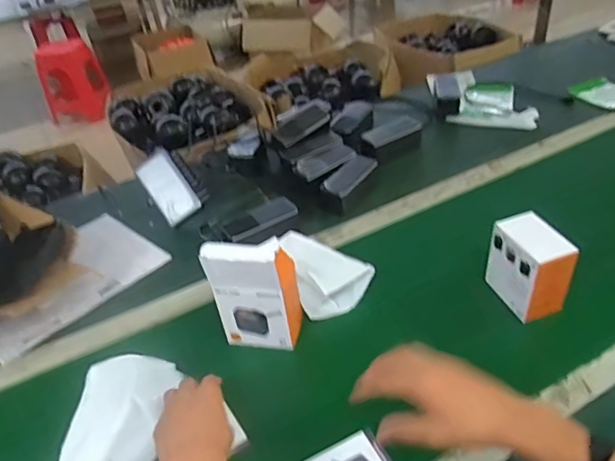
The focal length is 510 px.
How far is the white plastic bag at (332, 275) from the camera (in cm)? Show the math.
Opposite edges: (278, 240), (371, 282)
Physical span ≈ 15.0 cm
Span in the image = √((371 - 278)² + (282 - 240)²) = 102 px
Distance = focal length · physical span / span in the image = 510 · 15.0 / 102 = 75.0 cm
